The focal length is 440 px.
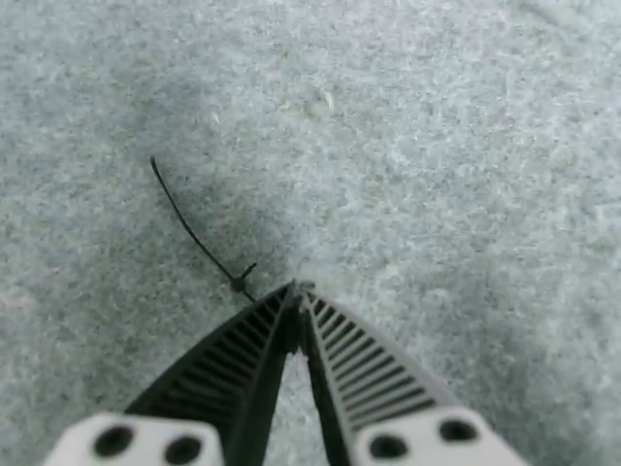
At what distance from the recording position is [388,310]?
0.17 m

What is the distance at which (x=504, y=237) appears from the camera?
0.611 ft

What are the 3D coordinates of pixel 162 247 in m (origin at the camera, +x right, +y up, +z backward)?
(-0.062, -0.006, -0.184)

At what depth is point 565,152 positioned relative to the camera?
0.20 metres

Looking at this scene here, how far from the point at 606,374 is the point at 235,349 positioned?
149 millimetres

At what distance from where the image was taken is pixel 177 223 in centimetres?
18.8

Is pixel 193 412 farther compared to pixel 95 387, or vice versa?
pixel 95 387

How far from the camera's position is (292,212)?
7.50 inches

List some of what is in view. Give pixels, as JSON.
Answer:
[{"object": "thin black wire", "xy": [192, 234]}]

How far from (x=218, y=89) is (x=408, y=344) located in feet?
0.48

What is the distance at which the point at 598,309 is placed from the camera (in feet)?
0.58

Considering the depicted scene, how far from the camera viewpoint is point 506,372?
0.549 feet

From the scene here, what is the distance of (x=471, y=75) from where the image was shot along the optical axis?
0.708 ft

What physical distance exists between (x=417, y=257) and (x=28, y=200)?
0.558 ft

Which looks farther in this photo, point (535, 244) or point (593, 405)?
point (535, 244)

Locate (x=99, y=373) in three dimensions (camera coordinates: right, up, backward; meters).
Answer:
(-0.080, -0.053, -0.166)

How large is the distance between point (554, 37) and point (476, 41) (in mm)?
41

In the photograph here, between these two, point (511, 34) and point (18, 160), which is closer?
point (18, 160)
